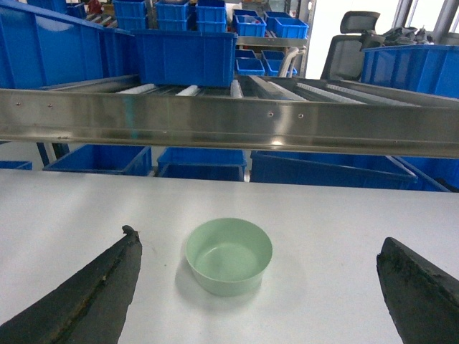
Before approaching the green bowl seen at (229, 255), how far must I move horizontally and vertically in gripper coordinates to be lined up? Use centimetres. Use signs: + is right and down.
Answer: [-2, 25]
